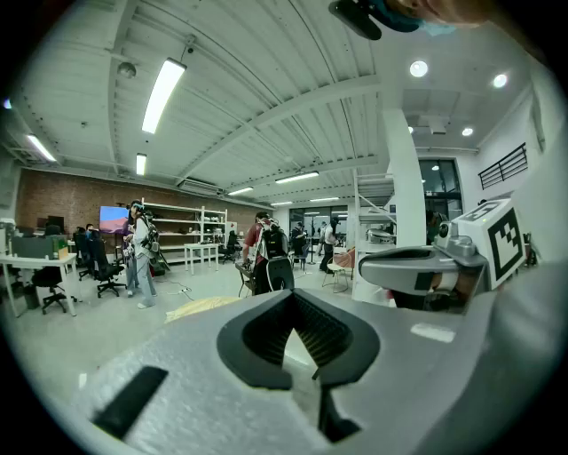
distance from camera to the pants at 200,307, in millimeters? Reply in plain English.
In camera coordinates, the pants at 200,307 has a depth of 708 millimeters.
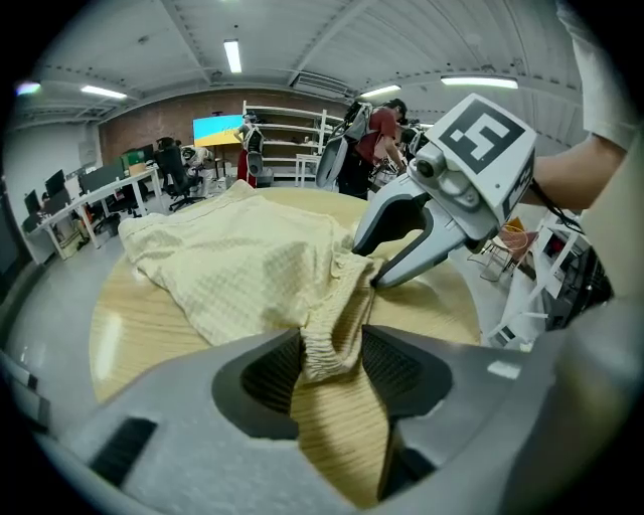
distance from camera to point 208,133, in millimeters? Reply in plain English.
In camera coordinates, point 208,133 has a depth of 2461 millimeters.
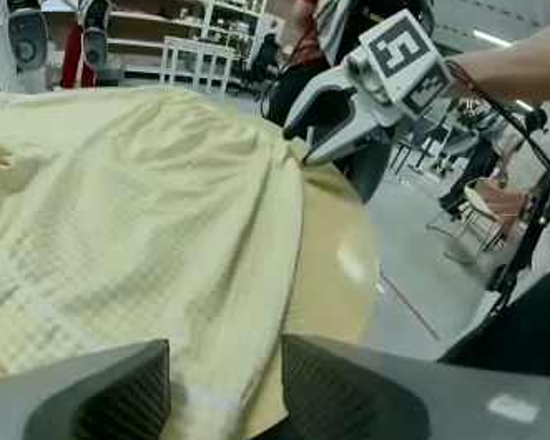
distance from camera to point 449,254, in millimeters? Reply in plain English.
In camera coordinates, point 449,254 has a depth of 2131 millimeters.
